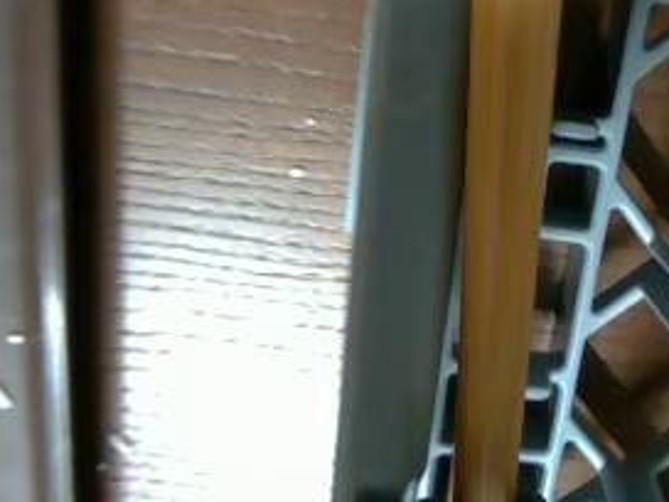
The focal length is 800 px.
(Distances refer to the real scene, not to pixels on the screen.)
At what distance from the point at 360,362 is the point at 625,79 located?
0.094 metres

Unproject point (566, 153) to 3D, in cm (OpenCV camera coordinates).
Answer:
(4.5, -1.9, 14.9)

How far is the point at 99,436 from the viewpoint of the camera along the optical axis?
0.201m

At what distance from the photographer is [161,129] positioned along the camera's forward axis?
0.573 ft

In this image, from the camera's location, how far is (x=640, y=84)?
158mm

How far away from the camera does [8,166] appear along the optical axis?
18.0 cm

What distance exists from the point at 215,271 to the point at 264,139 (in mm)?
32

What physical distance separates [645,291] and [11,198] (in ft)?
0.442

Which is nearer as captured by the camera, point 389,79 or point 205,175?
point 389,79

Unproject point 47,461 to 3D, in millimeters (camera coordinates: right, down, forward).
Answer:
(-67, 51, 203)

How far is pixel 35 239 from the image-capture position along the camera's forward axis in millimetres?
184

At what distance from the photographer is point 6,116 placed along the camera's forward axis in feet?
0.581

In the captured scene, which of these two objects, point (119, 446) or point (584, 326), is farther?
point (119, 446)

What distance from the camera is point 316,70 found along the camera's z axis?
16.8 cm

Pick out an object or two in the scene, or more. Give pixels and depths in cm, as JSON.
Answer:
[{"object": "chopsticks", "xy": [507, 153], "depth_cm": 7.3}]

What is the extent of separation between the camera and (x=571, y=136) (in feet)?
0.486

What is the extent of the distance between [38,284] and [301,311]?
0.189 ft

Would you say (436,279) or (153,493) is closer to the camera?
(436,279)
